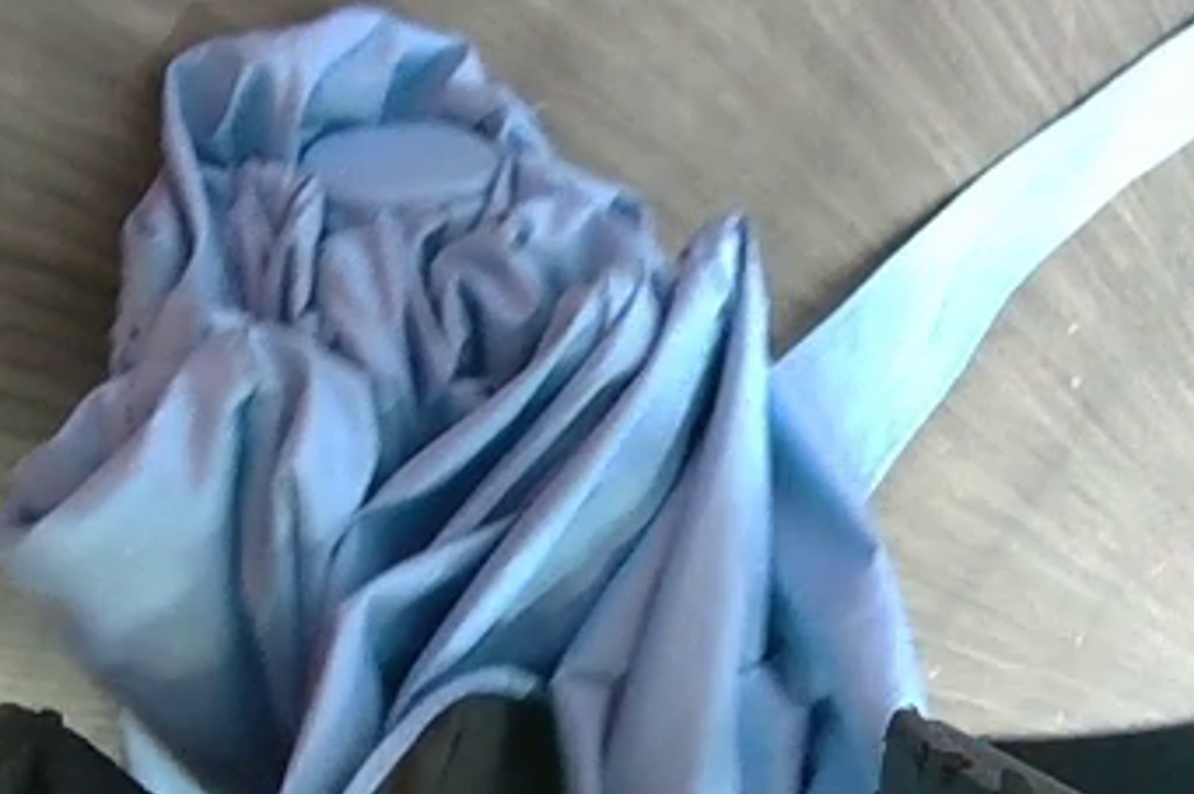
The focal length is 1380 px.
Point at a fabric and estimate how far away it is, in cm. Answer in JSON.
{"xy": [425, 445], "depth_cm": 14.0}
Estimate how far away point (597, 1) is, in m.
0.174
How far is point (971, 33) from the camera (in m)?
0.226
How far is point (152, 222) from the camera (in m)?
0.141
